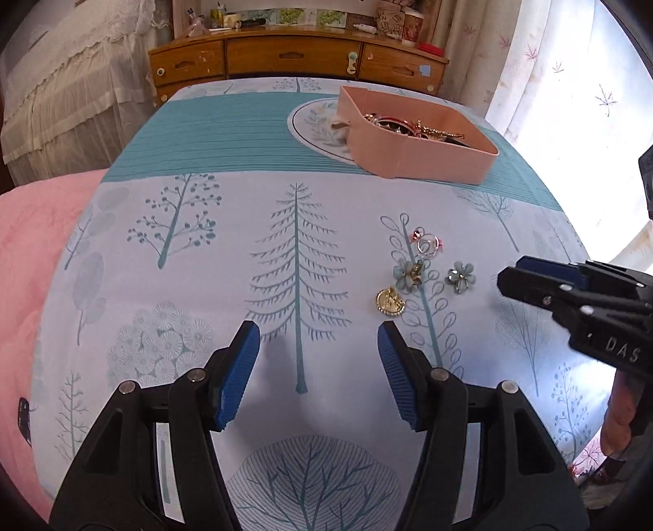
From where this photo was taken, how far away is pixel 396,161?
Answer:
Its depth is about 8.3 in.
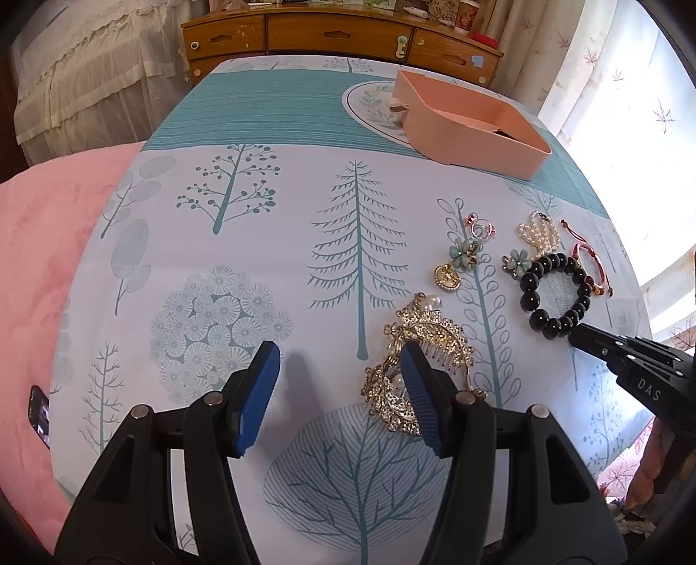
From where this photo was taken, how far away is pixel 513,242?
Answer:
Its depth is about 7.6 in.
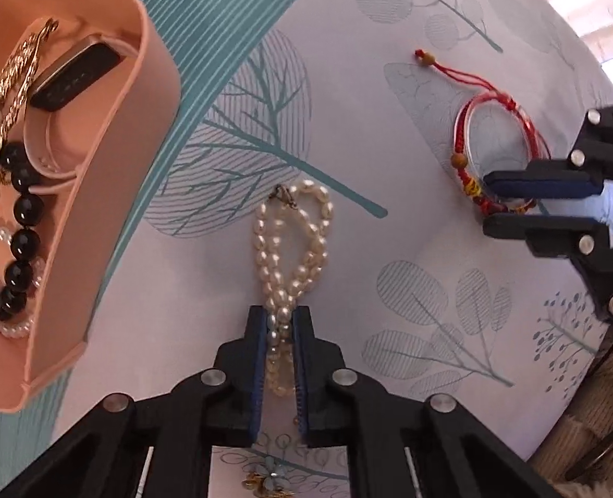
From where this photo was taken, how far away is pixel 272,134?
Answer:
Its depth is about 4.8 in.
